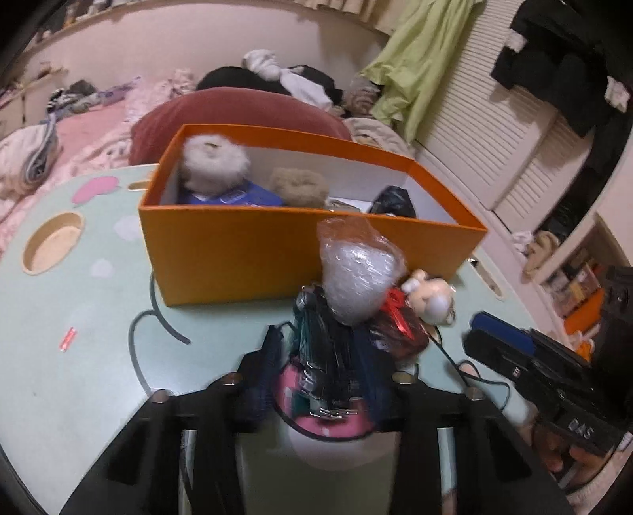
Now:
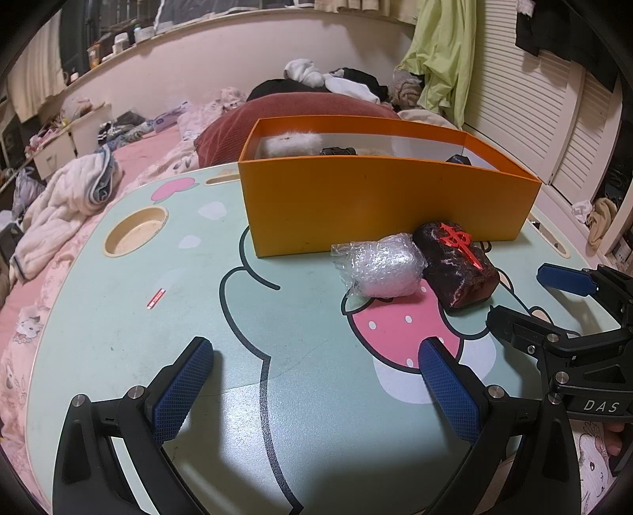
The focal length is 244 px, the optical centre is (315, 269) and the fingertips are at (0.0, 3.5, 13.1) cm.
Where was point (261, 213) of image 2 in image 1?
[165, 263]
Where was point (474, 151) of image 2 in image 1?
[418, 181]
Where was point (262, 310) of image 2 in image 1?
[172, 367]
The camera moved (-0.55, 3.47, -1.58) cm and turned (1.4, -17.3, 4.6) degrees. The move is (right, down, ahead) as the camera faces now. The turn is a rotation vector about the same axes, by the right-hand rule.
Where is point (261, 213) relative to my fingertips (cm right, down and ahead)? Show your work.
Match in image 1: (165, 263)
Lens distortion: noticeable, but triangulation still works here
With the camera's turn undone = (165, 263) rotated by (-1.4, 17.3, -4.6) degrees = (253, 277)
Parallax in y = 277 - 213 = 64 px
Pixels from centre = 277 - 269 = 8 px
Depth = (focal length * move down - pixels from centre * move ahead) / parallax = (244 * 3.47 - 8 * (-1.58)) / 64 = (846.68 - (-12.64)) / 64 = 859.32 / 64 = 13.4 cm
Right of the camera: about -3.1 cm
Down from the camera: about -3.2 cm
From the fingertips = (right, down, depth) - fingertips = (-3.1, -3.2, 13.4) - (0.0, 3.5, 13.1) = (-3.1, -6.7, 0.3) cm
Between the fingers? no
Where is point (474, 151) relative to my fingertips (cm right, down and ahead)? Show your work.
Match in image 1: (418, 181)
Lens distortion: too large to triangulate
Depth: about 21.0 cm
Right of the camera: about 18.1 cm
Down from the camera: about -13.3 cm
From the fingertips = (right, down, depth) - fingertips = (18.1, -13.3, 21.0) - (0.0, 3.5, 13.1) = (18.1, -16.8, 7.9) cm
Between the fingers? no
